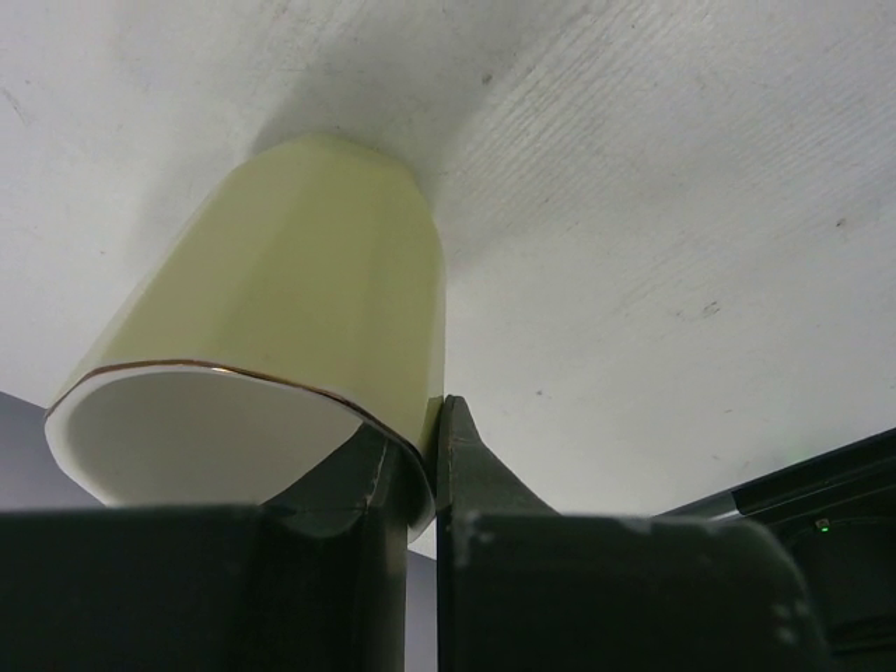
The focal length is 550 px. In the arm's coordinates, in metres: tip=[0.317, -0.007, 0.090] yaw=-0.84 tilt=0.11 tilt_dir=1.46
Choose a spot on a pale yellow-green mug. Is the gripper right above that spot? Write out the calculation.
Pale yellow-green mug: pixel (314, 282)
Going straight down, the gripper lands at: (451, 234)
Error right in the image ≈ -0.022 m
Error up in the image ≈ 0.045 m (as if seen from straight overhead; perspective puts the point's pixel below the landing spot)
Image right, in the arm's axes = (cos(yaw), sin(yaw)) = (cos(-0.84), sin(-0.84)) = (0.667, -0.745)
Image up, in the arm's axes = (-sin(yaw), cos(yaw)) = (0.745, 0.667)
Move = error right * image right + error up * image up = -0.022 * (0.667, -0.745) + 0.045 * (0.745, 0.667) = (0.019, 0.046) m
Target = tip + move = (0.317, -0.007) + (0.019, 0.046) = (0.336, 0.039) m
Length of the move = sqrt(0.019^2 + 0.046^2) = 0.050 m
Lined up (within 0.02 m)? 0.050 >= 0.02, so no
